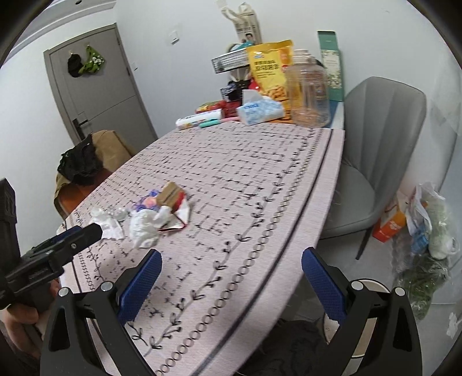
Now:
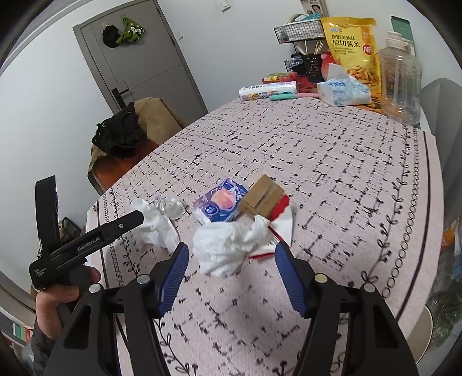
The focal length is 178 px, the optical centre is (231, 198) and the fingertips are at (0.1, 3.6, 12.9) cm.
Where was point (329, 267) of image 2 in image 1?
[211, 234]
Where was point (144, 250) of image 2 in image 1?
[101, 243]
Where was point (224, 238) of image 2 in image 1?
[141, 218]
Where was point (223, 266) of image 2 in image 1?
[146, 239]
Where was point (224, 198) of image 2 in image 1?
[150, 201]
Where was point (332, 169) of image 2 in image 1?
[227, 173]
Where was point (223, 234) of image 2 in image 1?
[140, 216]
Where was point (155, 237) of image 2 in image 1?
[107, 233]
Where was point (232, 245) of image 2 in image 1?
[147, 224]
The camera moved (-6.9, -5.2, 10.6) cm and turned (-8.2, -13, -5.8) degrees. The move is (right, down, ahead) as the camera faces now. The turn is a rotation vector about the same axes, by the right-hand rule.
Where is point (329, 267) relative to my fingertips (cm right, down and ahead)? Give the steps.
Same point in image 1: (211, 234)
Lens distortion: too large to triangulate
Estimated depth ~ 14.3 cm
Right of the camera ~ 9.5 cm
Down from the camera ~ 6.7 cm
Offset = (right, down, depth) - fingertips = (9.5, 6.7, 14.3) - (0.1, 3.6, 12.9) = (9.4, 3.1, 1.4) cm
Between the fingers? no
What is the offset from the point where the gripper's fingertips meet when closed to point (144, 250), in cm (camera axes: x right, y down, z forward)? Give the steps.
Same point in image 1: (101, 243)
Lens distortion: too large to triangulate
Estimated depth ~ 23.8 cm
Right of the camera ~ -13.0 cm
Down from the camera ~ 7.8 cm
Offset = (right, down, depth) - fingertips = (-13.0, 7.8, 23.8) - (0.1, 3.6, 12.9) = (-13.1, 4.2, 10.9) cm
Between the fingers? no
